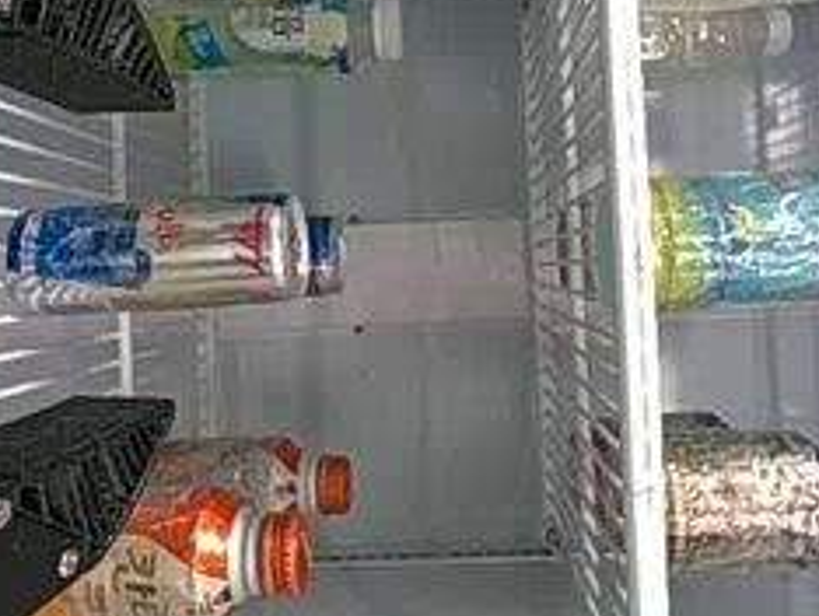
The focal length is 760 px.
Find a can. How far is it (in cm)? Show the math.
Pixel: (190, 250)
Edge pixels: (7, 261), (304, 247)
Span in pixels = √((304 - 7)² + (261 - 247)²) = 297 px
True span ≈ 13.6 cm
Distance from the camera = focal length × true span / span in pixels = 760 × 13.6 / 297 = 34.8 cm
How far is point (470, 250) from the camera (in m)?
0.63
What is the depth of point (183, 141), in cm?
62.9
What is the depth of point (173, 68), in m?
0.50
